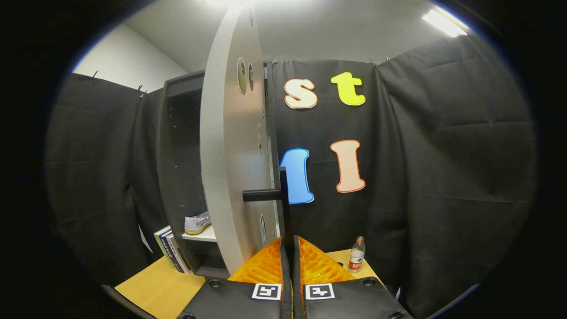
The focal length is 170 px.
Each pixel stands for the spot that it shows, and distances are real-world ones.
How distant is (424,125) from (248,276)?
0.942 metres

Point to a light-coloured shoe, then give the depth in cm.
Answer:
[197,223], 47.8 cm

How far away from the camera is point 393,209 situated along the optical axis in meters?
0.751

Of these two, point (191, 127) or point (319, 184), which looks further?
point (319, 184)

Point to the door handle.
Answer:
(284, 206)

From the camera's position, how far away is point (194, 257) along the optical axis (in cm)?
46.9

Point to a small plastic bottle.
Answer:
(356, 255)

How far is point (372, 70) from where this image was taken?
856 millimetres

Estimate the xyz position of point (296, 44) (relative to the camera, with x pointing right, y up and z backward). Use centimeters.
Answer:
(9.6, 123.4, -121.5)

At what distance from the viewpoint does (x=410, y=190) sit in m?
0.675

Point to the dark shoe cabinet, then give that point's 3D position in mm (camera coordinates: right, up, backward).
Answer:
(180, 149), at (-389, 51, -553)

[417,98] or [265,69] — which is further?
[417,98]

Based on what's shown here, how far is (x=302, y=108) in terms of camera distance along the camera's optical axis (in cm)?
84.6

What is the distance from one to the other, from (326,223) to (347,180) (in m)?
0.274

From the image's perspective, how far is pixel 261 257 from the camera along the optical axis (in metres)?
0.093

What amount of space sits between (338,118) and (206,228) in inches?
33.15

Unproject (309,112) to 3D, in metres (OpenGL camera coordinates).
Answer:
(0.134, 0.282, -0.845)

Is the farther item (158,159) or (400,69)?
(400,69)

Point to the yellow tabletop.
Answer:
(156, 290)

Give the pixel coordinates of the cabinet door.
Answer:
(231, 149)

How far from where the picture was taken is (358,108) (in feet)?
2.767

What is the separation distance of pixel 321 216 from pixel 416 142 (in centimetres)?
66.8

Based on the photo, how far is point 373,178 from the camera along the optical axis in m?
0.809
